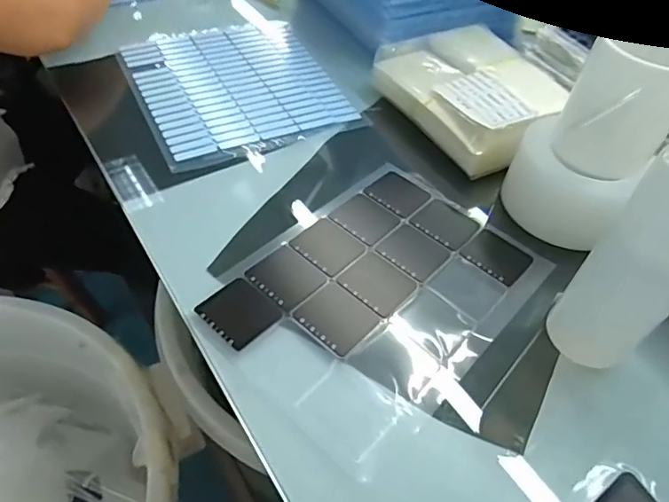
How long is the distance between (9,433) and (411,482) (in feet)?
1.74

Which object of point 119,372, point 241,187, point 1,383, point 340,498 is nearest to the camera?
point 340,498

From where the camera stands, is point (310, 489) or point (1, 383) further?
point (1, 383)

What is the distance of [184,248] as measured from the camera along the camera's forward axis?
0.46 m

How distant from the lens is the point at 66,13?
1.913 feet

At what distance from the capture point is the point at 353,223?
48.4cm

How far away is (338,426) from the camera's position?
14.02 inches

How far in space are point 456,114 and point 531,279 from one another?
0.647ft

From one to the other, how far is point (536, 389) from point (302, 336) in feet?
0.62

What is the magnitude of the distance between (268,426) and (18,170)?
67.2cm

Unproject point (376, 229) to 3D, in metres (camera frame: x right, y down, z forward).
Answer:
(0.040, -0.021, 0.483)

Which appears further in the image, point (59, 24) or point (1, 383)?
point (1, 383)

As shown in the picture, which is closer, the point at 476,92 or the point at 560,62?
the point at 476,92

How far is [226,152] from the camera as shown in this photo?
0.55 metres

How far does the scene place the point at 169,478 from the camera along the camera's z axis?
20.24 inches

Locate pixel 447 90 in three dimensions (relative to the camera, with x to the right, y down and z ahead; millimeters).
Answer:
(126, -179, 563)

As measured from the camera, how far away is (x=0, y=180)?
0.76 meters

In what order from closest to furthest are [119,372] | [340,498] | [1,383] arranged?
[340,498], [119,372], [1,383]

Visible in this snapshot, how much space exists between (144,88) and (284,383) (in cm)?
41.9

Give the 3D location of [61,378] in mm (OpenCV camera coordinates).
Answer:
(-374, 174, 692)

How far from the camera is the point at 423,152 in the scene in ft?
1.94

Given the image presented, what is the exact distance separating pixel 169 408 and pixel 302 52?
1.613 feet

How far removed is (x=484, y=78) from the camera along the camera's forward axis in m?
0.57
